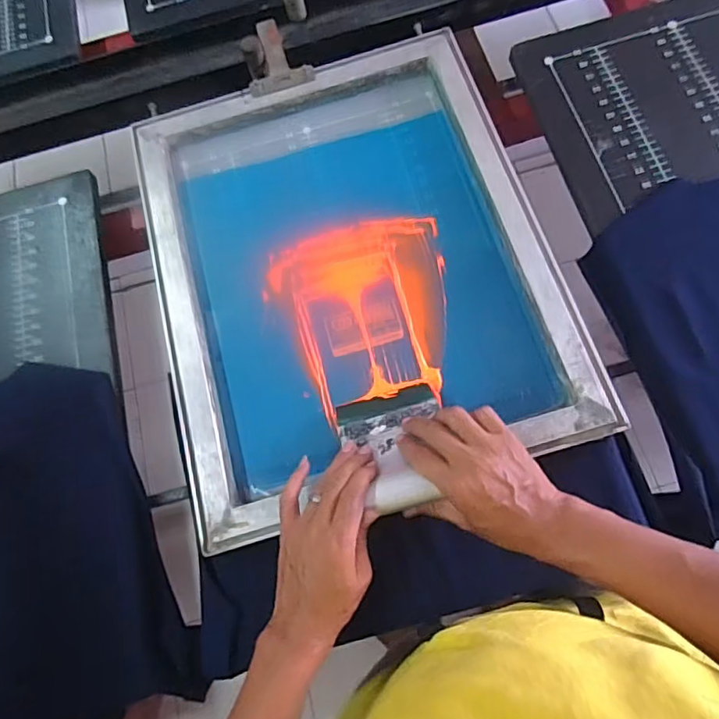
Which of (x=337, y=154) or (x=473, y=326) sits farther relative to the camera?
(x=337, y=154)

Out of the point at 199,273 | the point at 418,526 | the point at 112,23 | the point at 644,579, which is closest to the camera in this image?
the point at 644,579

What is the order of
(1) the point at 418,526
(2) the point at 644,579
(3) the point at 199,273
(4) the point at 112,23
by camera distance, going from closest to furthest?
(2) the point at 644,579
(1) the point at 418,526
(3) the point at 199,273
(4) the point at 112,23

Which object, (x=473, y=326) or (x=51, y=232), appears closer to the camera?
(x=473, y=326)

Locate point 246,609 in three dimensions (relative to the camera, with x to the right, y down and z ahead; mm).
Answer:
(-107, 234, 525)

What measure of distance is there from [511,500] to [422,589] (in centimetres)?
15.5

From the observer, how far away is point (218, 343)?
0.596m

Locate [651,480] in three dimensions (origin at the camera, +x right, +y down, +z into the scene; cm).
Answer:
(28.2, 11.5, 53.1)

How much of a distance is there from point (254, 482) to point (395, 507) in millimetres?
161

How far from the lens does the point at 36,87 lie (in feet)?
2.325

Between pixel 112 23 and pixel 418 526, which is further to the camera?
pixel 112 23

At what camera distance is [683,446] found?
1.732 feet

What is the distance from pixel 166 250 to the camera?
60.5cm

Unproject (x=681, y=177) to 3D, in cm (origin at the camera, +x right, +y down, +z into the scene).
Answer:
(35.9, -20.3, 58.9)

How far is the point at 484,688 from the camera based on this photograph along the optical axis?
32.8 cm

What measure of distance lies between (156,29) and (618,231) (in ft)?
2.175

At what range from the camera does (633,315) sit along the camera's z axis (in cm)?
56.4

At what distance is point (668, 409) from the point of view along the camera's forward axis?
540 millimetres

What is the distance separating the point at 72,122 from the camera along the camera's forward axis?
67.9 centimetres

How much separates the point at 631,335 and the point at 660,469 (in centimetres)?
13.5

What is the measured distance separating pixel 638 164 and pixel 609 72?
0.129 m

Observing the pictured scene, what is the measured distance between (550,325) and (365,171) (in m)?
0.282

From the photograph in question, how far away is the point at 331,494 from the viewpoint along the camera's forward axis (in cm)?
46.6
